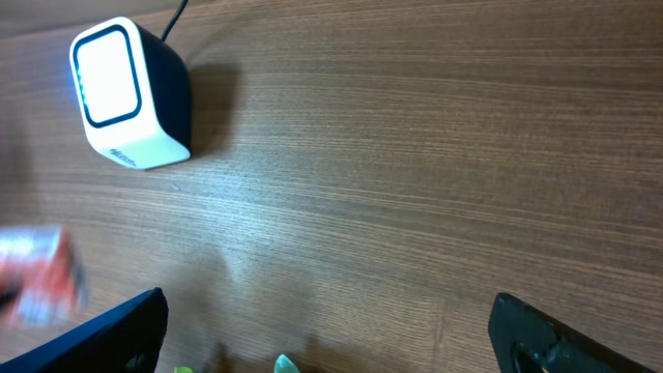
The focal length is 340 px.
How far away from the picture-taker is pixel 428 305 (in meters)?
0.24

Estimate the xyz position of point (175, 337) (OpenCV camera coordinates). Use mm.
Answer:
(-141, 140, 308)

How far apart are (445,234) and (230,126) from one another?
22.9 cm

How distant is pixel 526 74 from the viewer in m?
0.25

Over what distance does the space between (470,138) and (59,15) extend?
0.58m

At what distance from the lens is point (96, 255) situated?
0.37 meters

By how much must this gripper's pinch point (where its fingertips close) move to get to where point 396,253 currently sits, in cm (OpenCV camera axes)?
(5.2, 1.7, 16.1)

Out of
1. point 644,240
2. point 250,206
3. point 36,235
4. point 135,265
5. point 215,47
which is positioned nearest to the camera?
point 644,240

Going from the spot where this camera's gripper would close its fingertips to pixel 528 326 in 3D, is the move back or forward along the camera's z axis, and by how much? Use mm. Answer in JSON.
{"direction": "back", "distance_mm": 18}

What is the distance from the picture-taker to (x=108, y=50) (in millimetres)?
302

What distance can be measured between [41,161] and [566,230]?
1.926 feet

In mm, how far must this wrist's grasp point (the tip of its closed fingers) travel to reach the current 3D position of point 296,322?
193

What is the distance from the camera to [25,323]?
384 mm

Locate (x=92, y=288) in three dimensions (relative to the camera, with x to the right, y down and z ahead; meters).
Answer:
(-0.255, 0.112, 0.359)

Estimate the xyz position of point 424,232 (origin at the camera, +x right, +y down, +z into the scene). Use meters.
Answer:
(0.072, 0.035, 0.252)

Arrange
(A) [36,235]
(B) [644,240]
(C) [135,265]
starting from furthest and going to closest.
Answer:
(A) [36,235] > (C) [135,265] > (B) [644,240]

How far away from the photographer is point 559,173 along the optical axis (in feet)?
0.75

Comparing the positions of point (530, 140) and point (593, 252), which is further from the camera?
point (530, 140)

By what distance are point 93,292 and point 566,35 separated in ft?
1.63

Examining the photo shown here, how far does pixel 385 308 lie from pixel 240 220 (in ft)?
0.49

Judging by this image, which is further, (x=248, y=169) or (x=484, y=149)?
(x=248, y=169)

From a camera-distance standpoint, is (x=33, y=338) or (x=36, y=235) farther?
(x=36, y=235)

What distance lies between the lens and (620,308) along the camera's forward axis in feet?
0.66

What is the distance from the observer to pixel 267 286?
0.29 m

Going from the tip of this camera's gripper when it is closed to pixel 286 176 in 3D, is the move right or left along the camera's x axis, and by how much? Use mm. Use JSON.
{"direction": "left", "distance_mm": 38}

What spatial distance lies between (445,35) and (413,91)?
0.06 m

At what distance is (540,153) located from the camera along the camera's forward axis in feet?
0.77
